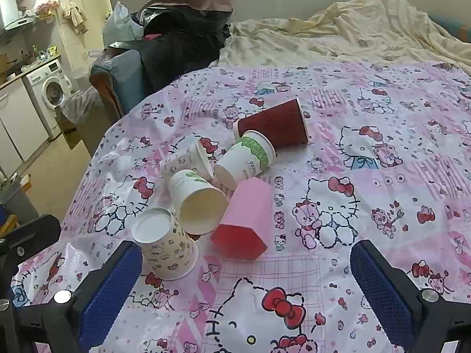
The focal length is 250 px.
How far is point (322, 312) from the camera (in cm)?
21.9
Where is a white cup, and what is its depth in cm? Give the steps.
Location: (252, 154)
Opposite edges: (222, 184), (267, 139)
Span in the image = sqrt((267 - 222)**2 + (184 - 139)**2) = 64 px
Physical span ~ 9.9 cm
Distance = focal length * physical span / span in the image = 250 * 9.9 / 64 = 38.7 cm
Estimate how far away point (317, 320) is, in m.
0.211
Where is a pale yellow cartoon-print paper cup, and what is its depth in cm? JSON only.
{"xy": [170, 252], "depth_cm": 26.4}
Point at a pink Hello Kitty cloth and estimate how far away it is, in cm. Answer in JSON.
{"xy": [399, 167], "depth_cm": 37.1}
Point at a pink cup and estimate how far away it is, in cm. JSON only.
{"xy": [243, 234], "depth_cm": 27.4}
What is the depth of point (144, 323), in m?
0.225
